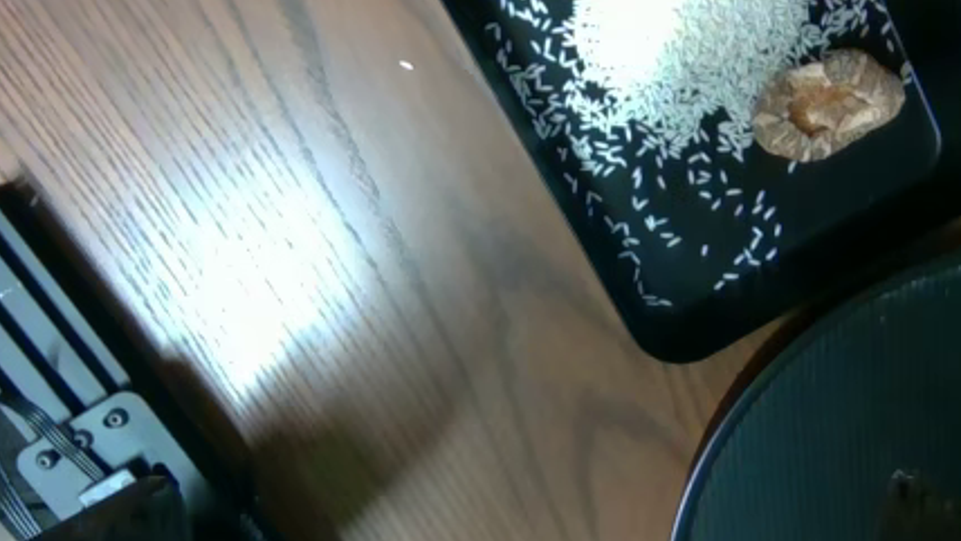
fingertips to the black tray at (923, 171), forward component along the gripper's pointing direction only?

260 mm

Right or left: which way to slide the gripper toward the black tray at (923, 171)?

Right

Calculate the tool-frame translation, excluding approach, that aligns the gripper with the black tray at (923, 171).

Right by 188 mm / down by 45 mm

